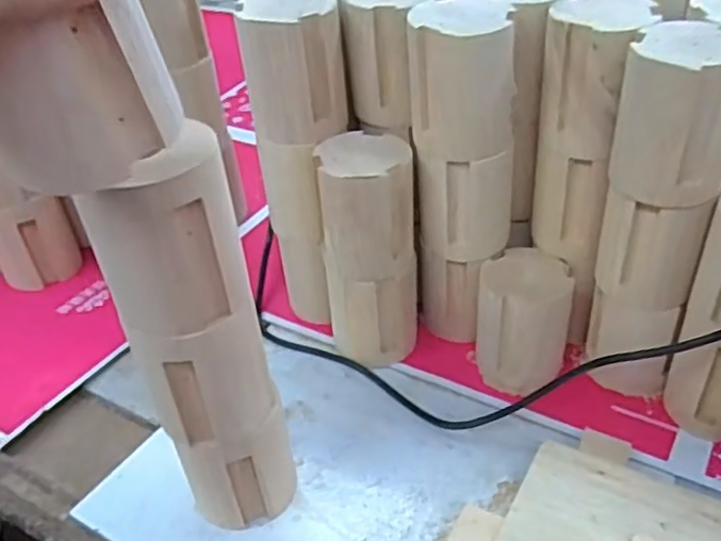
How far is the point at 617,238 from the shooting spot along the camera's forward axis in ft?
1.749

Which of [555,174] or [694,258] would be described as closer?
[694,258]

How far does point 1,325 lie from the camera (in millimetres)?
758

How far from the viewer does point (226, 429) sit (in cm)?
46.4

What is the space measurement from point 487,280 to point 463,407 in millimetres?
113

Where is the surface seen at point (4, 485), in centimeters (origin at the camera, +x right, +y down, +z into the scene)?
(-30.0, 18.3, 61.1)

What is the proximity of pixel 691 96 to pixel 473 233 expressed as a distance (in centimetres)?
21.5

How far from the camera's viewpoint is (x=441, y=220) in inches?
23.59

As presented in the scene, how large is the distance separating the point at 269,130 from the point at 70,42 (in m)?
0.320

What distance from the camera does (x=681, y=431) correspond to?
568mm

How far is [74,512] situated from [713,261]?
1.709 ft

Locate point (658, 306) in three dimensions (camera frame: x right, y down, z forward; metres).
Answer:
(0.239, 0.029, 0.552)

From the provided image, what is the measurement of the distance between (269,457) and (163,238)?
19.8 cm

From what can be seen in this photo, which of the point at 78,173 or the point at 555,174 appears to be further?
the point at 555,174

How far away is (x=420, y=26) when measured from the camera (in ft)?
1.684

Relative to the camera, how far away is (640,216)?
507 mm

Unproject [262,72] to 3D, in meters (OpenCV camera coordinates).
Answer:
(-0.074, -0.151, 0.562)

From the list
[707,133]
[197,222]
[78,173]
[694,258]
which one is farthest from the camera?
[694,258]

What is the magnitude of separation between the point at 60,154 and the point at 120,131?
2.7 centimetres

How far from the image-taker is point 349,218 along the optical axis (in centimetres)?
56.8

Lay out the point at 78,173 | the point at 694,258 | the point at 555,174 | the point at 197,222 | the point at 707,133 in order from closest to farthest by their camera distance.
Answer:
the point at 78,173
the point at 197,222
the point at 707,133
the point at 694,258
the point at 555,174

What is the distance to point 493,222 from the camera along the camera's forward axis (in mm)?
614

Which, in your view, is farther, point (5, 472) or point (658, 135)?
point (5, 472)
